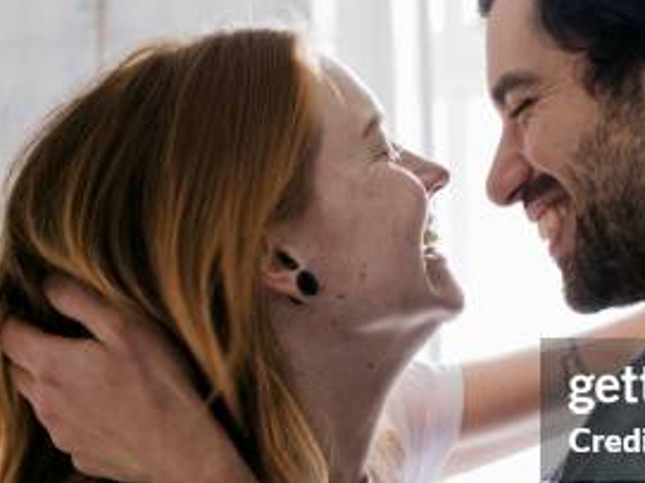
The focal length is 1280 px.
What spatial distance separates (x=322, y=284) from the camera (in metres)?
1.10

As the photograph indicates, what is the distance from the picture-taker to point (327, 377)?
1.14 meters

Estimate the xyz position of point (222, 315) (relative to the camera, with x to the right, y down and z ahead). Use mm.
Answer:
(-79, 59, 1033)

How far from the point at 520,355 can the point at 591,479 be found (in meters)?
0.78

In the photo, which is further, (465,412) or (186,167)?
(465,412)

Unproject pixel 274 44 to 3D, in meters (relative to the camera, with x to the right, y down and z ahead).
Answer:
(-0.04, -0.16, 1.08)

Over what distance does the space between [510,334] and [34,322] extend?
2.40 m

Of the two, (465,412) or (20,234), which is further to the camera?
(465,412)

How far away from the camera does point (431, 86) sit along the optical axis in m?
2.80

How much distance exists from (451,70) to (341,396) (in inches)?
92.4

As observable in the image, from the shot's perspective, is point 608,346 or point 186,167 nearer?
point 186,167

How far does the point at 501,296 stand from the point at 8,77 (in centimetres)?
169

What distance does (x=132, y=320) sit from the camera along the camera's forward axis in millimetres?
1016

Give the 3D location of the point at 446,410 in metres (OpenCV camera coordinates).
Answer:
(0.14, 0.19, 1.46)

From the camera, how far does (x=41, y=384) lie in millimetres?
1026

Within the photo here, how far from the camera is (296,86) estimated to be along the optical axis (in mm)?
1050

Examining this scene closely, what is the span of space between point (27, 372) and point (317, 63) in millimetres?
351

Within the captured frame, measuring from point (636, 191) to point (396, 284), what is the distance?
237 mm

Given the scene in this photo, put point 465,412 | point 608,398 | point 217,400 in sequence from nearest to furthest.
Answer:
point 608,398 < point 217,400 < point 465,412

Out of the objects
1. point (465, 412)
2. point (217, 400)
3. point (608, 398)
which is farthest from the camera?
point (465, 412)

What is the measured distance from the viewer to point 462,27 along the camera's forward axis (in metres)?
3.40

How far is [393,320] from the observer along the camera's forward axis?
113cm

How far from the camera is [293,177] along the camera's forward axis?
1052 millimetres
